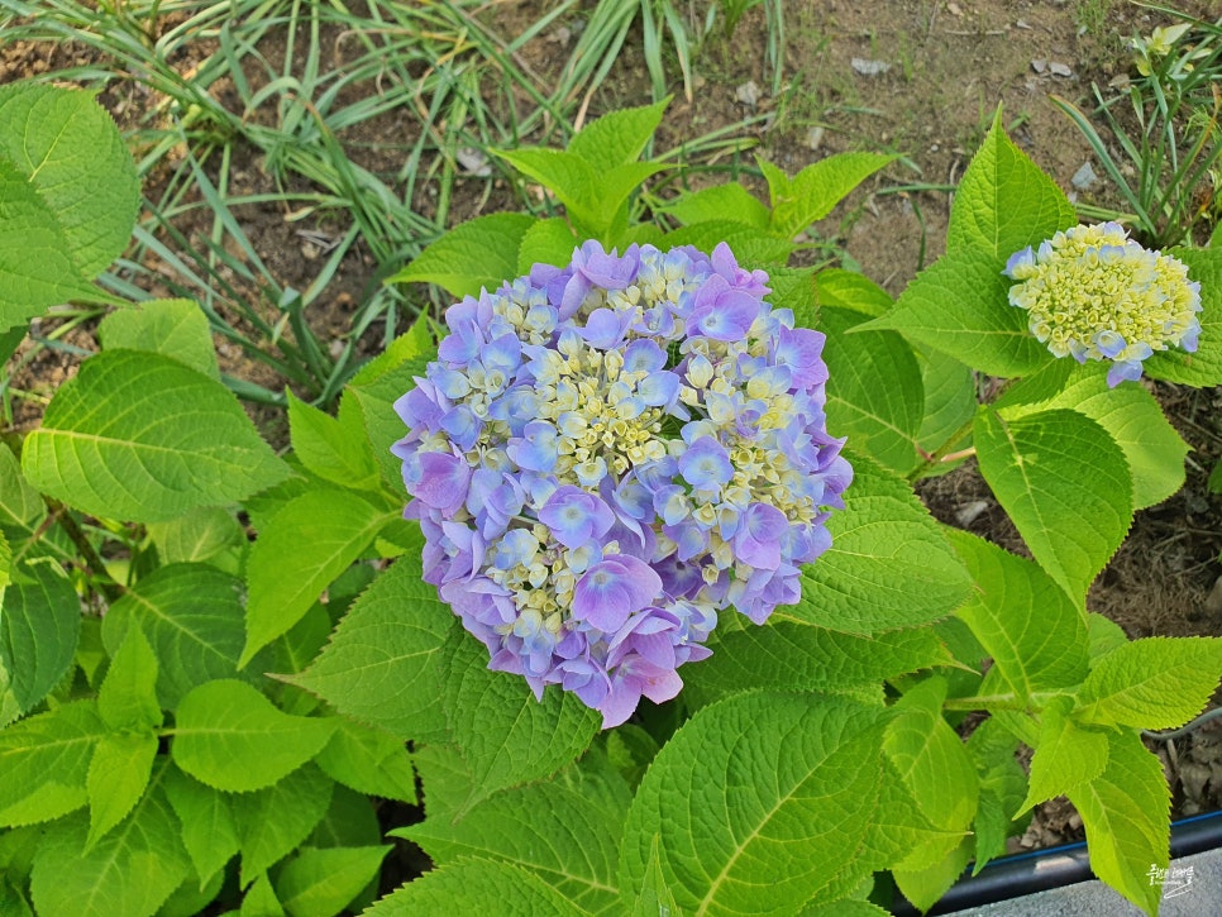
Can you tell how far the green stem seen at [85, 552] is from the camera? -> 505 mm
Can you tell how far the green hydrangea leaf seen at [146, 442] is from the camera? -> 444 mm
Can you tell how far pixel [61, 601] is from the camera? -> 463 mm
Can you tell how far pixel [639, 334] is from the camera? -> 351 mm
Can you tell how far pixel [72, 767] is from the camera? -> 468 mm
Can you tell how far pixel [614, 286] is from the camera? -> 359 mm
